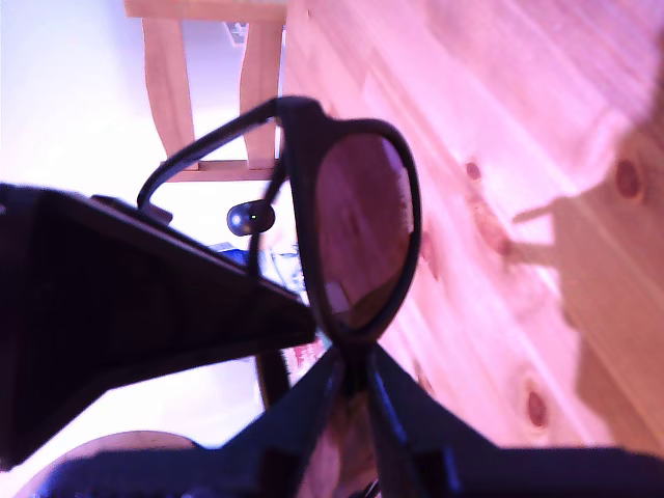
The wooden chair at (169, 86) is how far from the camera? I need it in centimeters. The depth is 68.1 centimeters.
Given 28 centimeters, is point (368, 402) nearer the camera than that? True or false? true
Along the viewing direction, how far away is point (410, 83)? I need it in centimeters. About 33.5 centimeters.
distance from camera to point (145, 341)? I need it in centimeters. Close to 13.0 centimeters.
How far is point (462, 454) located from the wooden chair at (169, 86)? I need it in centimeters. Just about 72.7 centimeters.
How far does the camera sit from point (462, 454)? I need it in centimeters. The camera is 5.7 centimeters from point (462, 454).
